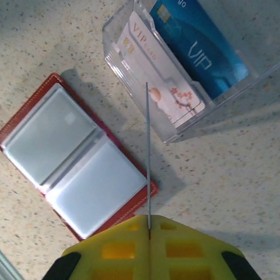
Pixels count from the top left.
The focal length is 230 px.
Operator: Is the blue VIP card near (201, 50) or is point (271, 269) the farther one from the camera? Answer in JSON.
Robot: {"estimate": "point (271, 269)"}
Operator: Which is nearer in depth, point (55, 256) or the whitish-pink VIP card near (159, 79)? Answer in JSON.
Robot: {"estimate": "whitish-pink VIP card near (159, 79)"}
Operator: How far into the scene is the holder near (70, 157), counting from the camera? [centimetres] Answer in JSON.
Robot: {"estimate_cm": 23.0}
